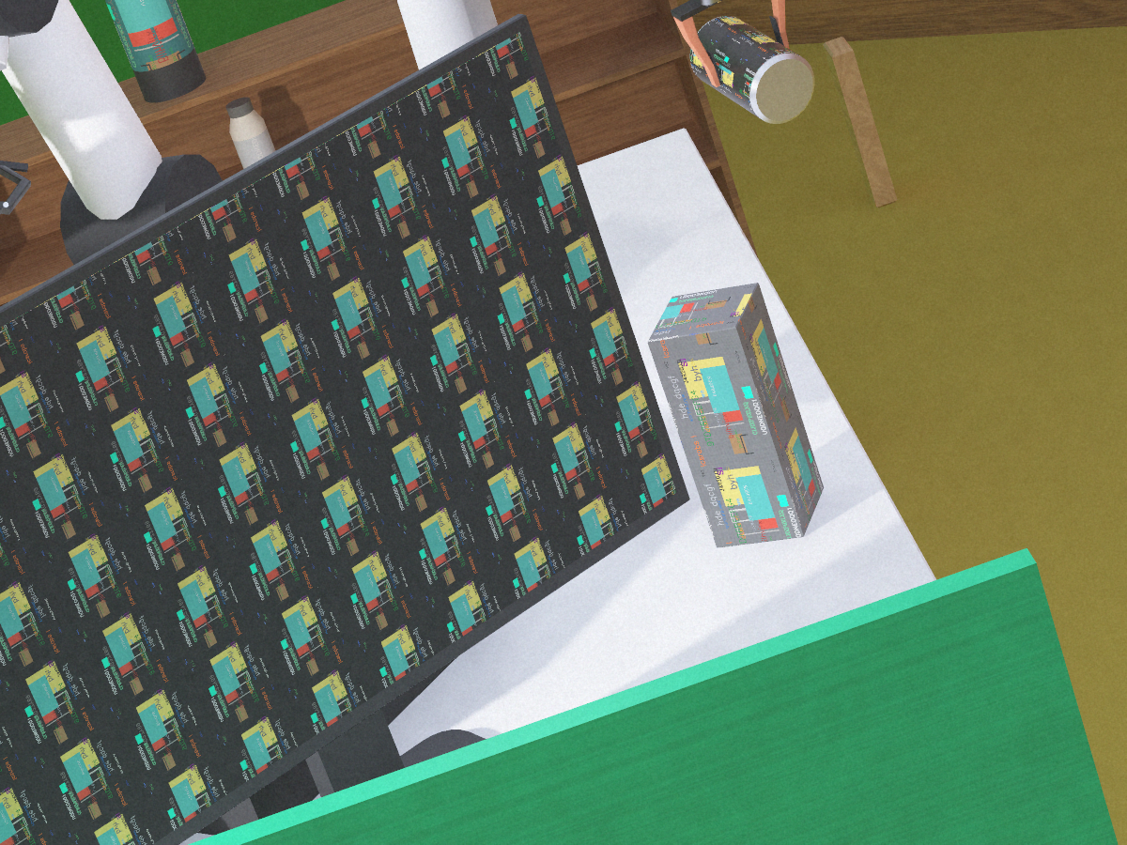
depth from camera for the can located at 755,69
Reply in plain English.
Estimated at 2.9 m.

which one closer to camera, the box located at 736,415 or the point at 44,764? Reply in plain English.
The point at 44,764, I think.

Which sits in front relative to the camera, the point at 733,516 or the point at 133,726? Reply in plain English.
The point at 133,726 sits closer.

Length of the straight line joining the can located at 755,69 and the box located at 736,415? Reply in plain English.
Around 0.6 m.

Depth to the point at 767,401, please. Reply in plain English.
The depth is 2.4 m.

